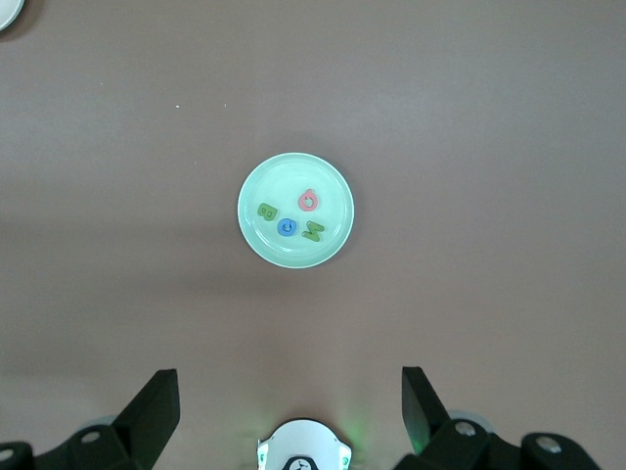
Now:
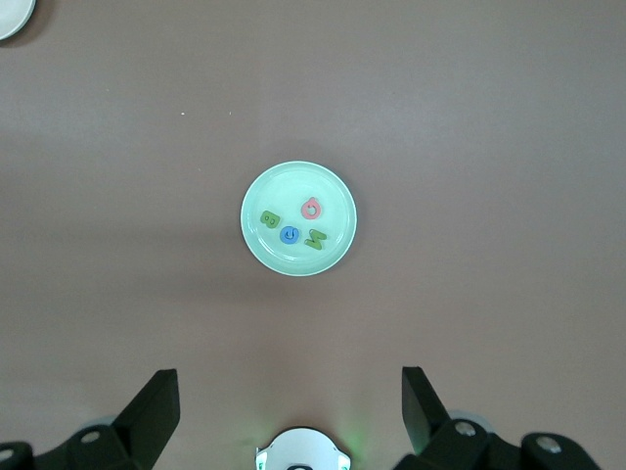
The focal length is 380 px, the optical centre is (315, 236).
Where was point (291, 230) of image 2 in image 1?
[289, 222]
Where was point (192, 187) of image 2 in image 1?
[188, 180]
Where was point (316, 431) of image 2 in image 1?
[316, 422]
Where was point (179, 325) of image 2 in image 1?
[178, 319]
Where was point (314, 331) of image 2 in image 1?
[313, 323]
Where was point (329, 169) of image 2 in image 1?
[325, 161]
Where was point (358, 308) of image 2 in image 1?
[357, 300]
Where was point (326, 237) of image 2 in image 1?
[323, 229]
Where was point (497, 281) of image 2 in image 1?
[496, 271]
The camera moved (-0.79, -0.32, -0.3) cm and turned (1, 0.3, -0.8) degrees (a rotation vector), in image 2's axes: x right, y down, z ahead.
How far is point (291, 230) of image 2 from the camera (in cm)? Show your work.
Same point in image 1: (289, 222)
Lens distortion: small
Corrected for the turn = (289, 222) rotated by (-1, -0.3, 0.8) degrees = (287, 228)
Disparity in x = 287 - 291 = -4 px, too small to triangulate
Depth by eye ≈ 67.0 cm
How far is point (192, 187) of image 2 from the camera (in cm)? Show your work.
Same point in image 1: (188, 180)
Lens distortion: small
Corrected for the turn = (188, 180) rotated by (-1, -0.3, 0.8) degrees = (187, 185)
Disparity in x = 187 - 192 = -5 px, too small to triangulate
Depth by eye ≈ 66.7 cm
